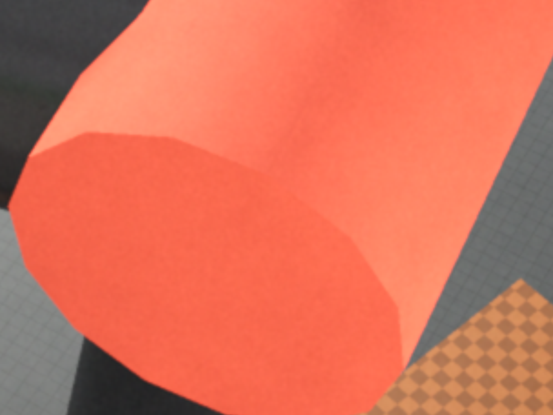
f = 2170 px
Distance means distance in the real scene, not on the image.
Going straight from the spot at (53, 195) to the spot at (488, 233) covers 0.752 m.
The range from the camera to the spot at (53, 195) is 0.437 m.
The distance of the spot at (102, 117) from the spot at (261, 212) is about 0.036 m.
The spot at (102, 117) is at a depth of 0.418 m.
